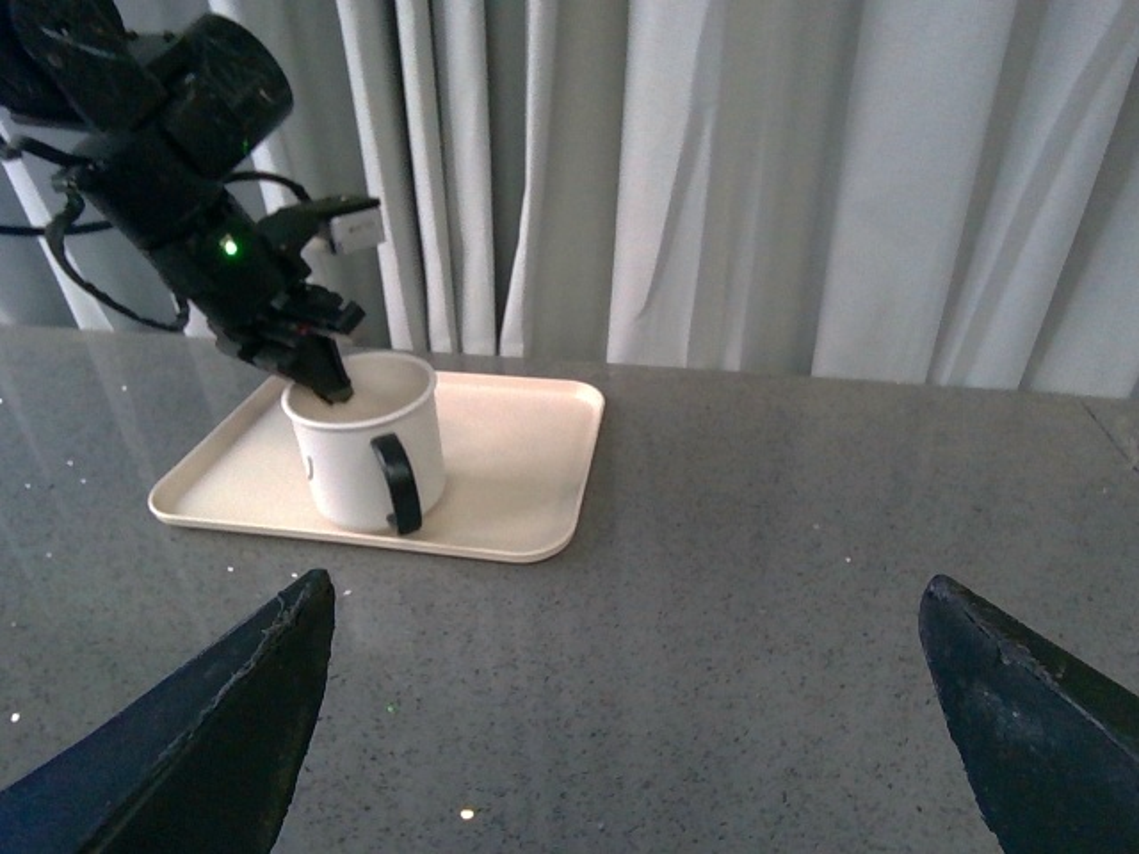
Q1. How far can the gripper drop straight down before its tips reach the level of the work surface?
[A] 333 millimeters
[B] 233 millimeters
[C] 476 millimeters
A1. B

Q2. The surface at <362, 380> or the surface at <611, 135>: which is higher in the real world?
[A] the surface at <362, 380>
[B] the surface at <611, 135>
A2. B

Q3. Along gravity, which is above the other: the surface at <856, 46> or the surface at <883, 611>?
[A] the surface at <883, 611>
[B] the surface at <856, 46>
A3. B

